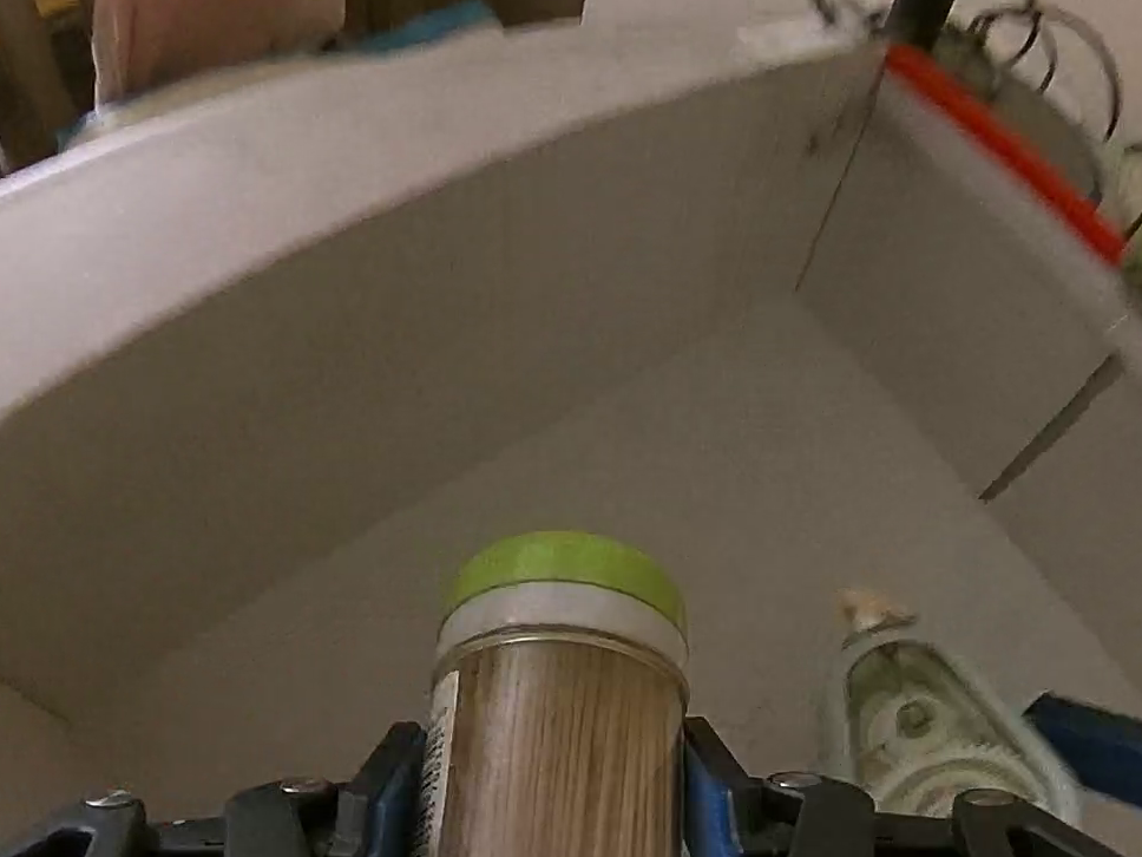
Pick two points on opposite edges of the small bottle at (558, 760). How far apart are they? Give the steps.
True size ≈ 3.7 cm
Edges: (426, 757), (677, 763)
Apparent size = √((677 - 426)² + (763 - 757)²) = 251 px
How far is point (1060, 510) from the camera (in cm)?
22.8
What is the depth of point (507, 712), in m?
0.126
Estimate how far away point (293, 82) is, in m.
0.324
